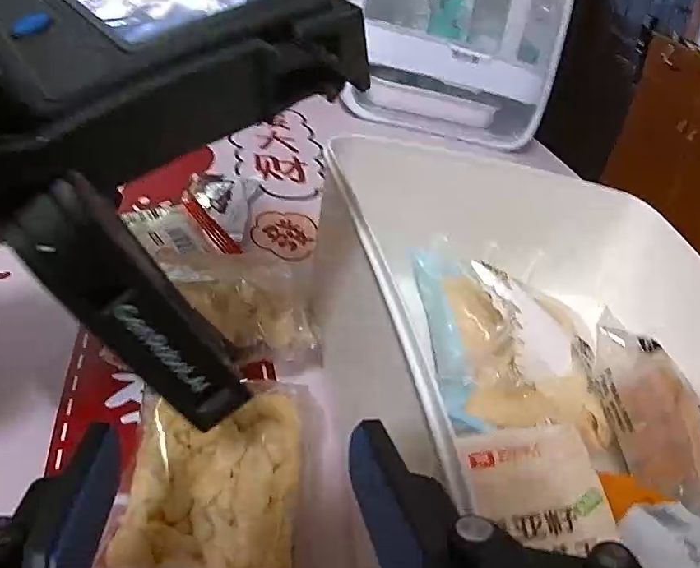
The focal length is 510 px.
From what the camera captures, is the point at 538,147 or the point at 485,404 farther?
the point at 538,147

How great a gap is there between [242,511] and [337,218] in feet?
0.413

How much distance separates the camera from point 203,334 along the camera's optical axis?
12.3 cm

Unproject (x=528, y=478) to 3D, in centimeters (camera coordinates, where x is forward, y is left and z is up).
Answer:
(15.4, -6.3, -6.4)

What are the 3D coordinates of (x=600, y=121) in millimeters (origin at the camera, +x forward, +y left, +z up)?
(2629, -1540, 946)

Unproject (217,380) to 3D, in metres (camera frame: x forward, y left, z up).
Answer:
(0.129, 0.035, -0.026)

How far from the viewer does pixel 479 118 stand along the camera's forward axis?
1.861 feet

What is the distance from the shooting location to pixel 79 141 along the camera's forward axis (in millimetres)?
85

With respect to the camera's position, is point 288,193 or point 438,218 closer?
point 438,218

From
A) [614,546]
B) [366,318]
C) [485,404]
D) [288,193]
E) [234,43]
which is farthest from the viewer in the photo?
[288,193]

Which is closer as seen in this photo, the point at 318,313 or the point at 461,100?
the point at 318,313

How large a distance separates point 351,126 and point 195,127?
44.8 cm

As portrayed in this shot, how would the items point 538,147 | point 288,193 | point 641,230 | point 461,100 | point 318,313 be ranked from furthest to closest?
1. point 538,147
2. point 461,100
3. point 288,193
4. point 641,230
5. point 318,313

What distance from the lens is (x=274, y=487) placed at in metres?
0.152

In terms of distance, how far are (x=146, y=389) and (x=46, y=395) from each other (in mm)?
48

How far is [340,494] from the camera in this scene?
189 mm

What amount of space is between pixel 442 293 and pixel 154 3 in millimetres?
209

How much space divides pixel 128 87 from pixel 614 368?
244mm

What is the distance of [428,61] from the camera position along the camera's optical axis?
49.9cm

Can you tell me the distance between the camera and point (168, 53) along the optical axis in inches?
3.57

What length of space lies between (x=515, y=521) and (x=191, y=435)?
0.372ft

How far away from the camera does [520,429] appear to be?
179 mm

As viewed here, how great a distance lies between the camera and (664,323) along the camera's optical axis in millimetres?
293
